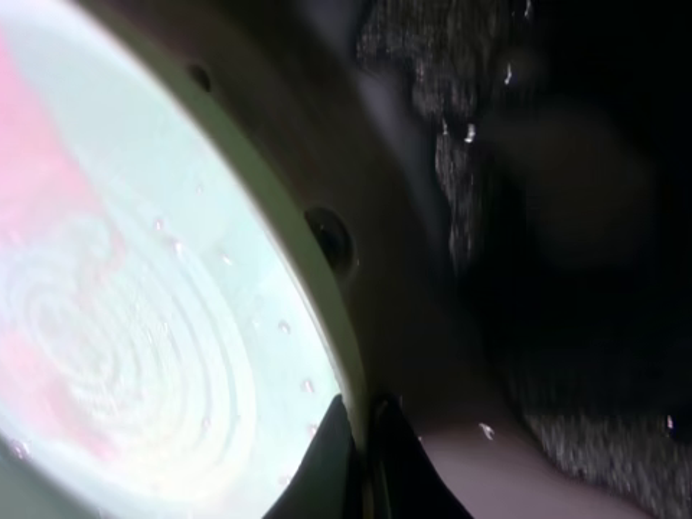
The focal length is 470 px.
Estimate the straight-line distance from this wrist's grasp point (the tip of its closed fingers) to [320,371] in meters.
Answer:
0.014

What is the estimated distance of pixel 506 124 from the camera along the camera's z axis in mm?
70

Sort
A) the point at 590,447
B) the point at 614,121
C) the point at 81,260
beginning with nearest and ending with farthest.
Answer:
the point at 614,121
the point at 590,447
the point at 81,260

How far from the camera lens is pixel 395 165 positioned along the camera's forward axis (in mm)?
79

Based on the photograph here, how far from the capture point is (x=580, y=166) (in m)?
0.068

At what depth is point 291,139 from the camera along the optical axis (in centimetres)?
8.4

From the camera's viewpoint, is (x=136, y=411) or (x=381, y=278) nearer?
(x=381, y=278)

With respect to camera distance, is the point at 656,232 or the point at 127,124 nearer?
the point at 656,232

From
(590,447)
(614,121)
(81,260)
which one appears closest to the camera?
(614,121)

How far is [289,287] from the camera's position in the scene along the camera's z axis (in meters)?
0.097

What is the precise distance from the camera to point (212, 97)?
3.42 inches

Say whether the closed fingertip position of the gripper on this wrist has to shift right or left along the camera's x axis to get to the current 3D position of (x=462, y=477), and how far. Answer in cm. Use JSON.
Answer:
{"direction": "right", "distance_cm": 2.4}

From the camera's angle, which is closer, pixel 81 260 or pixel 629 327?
pixel 629 327

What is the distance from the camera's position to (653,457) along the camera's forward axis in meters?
0.082

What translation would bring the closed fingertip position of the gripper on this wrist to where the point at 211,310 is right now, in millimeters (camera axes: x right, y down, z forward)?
(-32, -23, 14)

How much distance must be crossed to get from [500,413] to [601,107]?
57 millimetres

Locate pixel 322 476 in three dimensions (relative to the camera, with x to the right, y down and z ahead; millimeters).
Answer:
(-3, 29, 62)

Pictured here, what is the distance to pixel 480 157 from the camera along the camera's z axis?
0.073 meters

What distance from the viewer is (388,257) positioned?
8.6 cm

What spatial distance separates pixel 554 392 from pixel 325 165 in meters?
0.058

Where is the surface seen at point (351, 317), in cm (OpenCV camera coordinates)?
(0.1, 1.2, 9.4)

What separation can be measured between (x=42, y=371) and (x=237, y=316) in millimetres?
83

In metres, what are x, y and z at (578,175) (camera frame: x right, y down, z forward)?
(0.035, -0.013, 0.069)

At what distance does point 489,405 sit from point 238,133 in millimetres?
71

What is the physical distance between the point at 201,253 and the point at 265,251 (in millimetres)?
17

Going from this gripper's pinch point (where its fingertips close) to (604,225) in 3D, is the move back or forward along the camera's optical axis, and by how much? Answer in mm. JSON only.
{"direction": "back", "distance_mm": 25}

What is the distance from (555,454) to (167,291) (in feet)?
0.298
